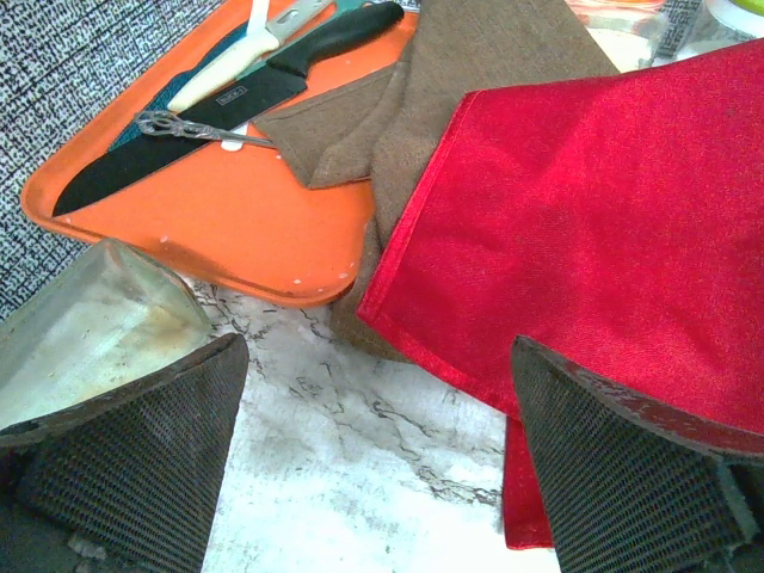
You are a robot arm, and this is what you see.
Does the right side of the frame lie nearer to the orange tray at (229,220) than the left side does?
no

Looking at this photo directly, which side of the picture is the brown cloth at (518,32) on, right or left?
right

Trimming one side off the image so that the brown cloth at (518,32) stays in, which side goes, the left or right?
left

